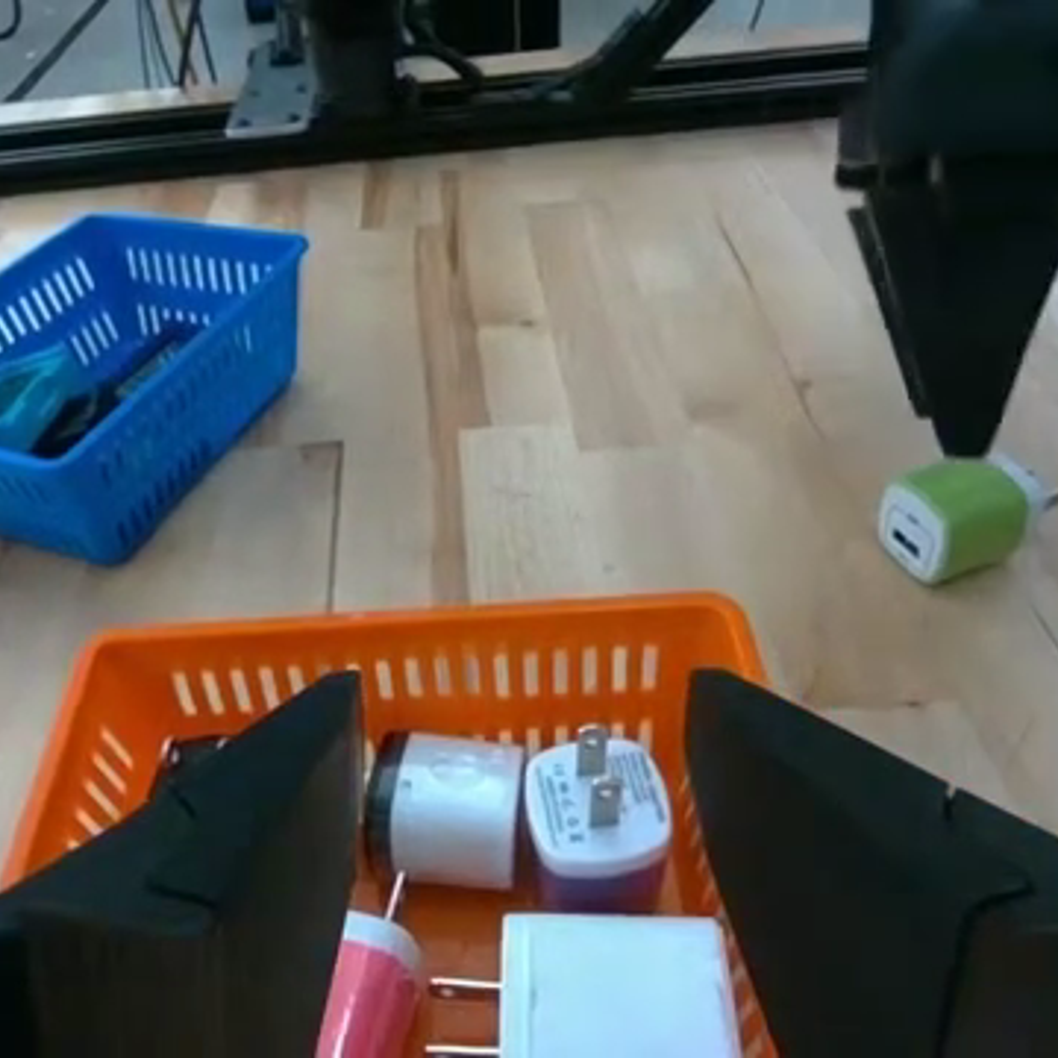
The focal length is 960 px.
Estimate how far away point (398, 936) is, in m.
0.190
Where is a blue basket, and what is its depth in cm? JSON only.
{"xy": [127, 277], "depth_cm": 41.1}
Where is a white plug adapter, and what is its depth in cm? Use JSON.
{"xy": [618, 980], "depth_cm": 17.8}
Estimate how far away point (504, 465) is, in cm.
34.6
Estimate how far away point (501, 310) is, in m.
0.427
